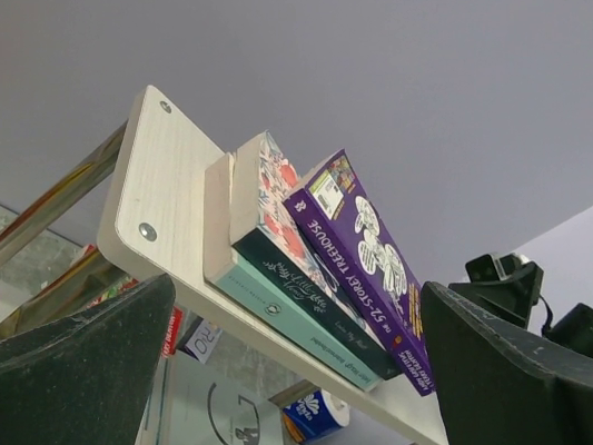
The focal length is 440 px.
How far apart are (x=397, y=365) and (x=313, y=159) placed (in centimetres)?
38.9

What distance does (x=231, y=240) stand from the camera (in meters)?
0.269

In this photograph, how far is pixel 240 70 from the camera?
558mm

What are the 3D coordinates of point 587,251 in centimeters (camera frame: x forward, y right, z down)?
(82.8, 57.4, 5.8)

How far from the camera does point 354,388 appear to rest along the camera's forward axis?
362 mm

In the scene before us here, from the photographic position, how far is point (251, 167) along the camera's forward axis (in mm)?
324

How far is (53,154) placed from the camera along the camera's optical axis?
1.965 feet

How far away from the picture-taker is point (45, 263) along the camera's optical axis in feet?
2.044

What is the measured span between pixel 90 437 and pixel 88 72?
0.526m

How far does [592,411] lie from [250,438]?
60.9cm

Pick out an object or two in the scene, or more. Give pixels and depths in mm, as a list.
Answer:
- red-and-white paperback [275,196]: 315 mm
- teal paperback [292,302]: 298 mm

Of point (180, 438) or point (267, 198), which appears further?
point (180, 438)

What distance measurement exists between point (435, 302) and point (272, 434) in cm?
58.5

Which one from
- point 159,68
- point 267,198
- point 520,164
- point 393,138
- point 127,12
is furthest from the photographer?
point 520,164

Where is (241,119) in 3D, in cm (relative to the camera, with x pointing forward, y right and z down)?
(60.6, -7.4, -14.1)

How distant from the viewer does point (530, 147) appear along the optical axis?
0.730 meters

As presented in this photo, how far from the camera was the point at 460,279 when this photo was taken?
95.1 cm

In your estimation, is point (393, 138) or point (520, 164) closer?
point (393, 138)
